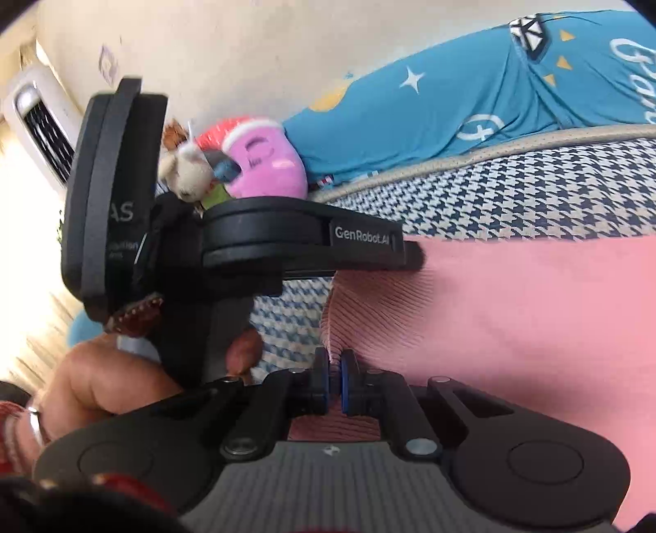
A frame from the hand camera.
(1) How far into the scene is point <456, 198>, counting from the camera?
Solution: The depth of point <456, 198> is 33 cm.
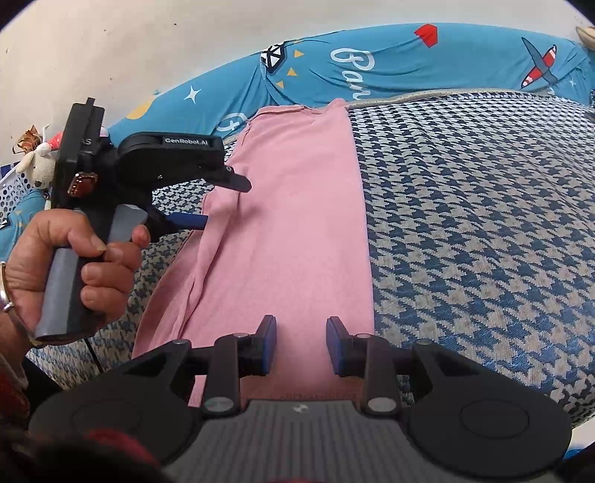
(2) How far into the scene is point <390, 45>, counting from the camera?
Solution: The depth of point <390, 45> is 39 cm.
